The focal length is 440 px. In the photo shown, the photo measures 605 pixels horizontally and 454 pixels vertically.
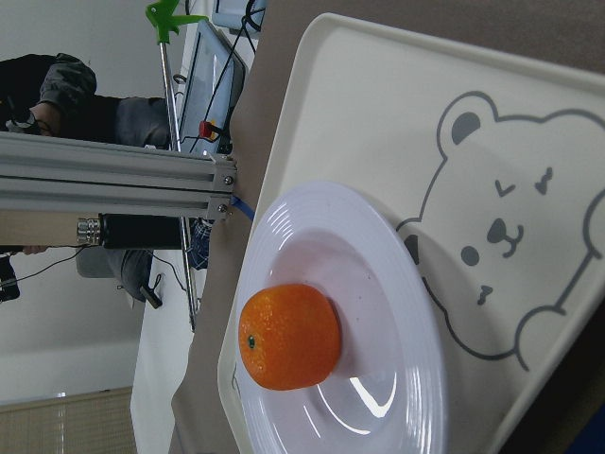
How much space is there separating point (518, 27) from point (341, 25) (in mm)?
139

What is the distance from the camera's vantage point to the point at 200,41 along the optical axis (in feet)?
2.797

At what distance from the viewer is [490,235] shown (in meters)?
0.200

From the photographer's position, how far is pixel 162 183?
0.429m

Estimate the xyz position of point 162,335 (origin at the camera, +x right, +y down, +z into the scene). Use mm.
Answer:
(-374, 290, 1157)

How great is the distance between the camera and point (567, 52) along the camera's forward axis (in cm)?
17.5

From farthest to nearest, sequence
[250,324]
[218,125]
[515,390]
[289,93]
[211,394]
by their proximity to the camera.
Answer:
[218,125], [211,394], [289,93], [250,324], [515,390]

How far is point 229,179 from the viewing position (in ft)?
1.507

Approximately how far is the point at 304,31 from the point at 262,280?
19.0 cm

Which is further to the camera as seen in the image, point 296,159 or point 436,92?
point 296,159

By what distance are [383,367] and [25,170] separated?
1.078 feet

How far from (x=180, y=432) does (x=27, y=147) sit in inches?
17.59

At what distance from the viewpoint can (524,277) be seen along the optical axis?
185mm

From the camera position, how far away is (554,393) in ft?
0.575

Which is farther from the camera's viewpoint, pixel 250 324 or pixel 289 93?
pixel 289 93

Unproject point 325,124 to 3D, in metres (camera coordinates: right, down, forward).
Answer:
(0.016, -0.074, 0.321)

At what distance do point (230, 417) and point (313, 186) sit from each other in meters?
0.283

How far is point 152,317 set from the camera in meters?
1.259

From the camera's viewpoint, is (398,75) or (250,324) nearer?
(398,75)

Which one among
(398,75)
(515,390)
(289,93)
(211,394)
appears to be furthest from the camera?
(211,394)

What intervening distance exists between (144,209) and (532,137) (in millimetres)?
355

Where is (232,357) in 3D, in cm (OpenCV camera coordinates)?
(-7.5, 13.7, 45.5)

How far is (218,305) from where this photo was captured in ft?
1.655
